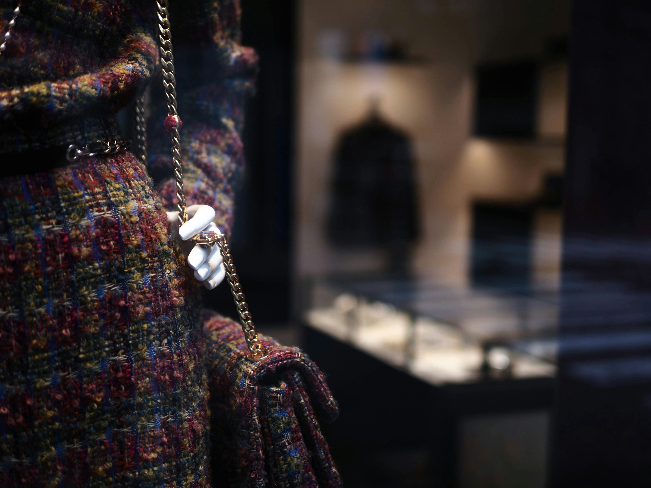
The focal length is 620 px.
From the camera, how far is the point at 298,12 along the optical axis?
6.53ft

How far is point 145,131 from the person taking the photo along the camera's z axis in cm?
62

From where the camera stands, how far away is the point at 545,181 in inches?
81.6

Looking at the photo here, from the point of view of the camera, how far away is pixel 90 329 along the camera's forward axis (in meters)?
0.49

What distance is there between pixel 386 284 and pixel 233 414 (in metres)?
1.77

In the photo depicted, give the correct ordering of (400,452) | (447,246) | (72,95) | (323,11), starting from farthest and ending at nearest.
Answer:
(447,246)
(323,11)
(400,452)
(72,95)

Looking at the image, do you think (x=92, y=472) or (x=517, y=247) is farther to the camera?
(x=517, y=247)

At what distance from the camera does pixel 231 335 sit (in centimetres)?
60

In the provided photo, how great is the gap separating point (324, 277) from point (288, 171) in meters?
0.47

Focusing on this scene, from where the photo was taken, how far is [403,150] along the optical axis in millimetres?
2508

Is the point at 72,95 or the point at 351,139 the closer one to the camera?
the point at 72,95

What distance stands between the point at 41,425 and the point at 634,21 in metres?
1.35

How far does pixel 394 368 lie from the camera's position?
4.43ft

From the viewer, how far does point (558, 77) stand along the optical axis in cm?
192

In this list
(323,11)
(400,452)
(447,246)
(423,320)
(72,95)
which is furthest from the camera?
(447,246)

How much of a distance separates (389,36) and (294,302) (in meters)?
1.23

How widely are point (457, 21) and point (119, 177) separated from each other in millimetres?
1900

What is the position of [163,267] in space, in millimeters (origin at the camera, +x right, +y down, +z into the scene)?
(-135, 20, 519)

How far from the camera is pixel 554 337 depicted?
160 cm

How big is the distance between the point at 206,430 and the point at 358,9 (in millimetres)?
1930

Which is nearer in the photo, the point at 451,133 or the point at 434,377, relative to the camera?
the point at 434,377

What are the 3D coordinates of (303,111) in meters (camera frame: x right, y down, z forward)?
(-0.08, -0.50, 2.34)

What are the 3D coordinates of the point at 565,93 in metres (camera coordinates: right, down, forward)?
(0.63, -0.39, 1.63)
